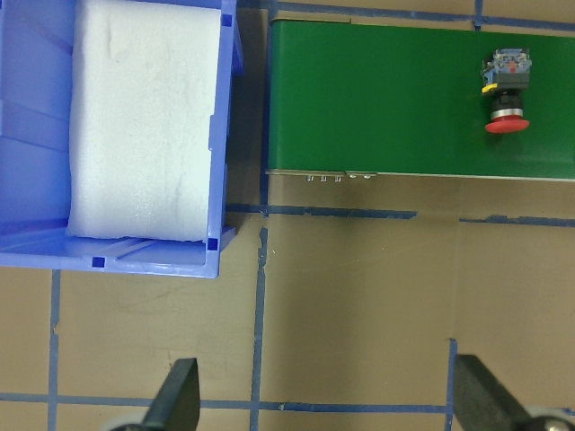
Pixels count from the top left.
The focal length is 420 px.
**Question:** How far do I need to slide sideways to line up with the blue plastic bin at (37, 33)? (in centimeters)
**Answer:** Left by 25.1 centimeters.

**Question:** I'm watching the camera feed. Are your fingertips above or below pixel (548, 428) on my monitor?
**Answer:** Above.

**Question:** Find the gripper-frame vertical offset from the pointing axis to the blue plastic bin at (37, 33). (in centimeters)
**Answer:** Up by 20.2 centimeters.

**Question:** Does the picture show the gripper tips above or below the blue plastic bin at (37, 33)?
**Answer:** Below.

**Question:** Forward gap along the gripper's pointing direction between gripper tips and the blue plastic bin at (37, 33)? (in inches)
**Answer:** Around 9.9 inches.

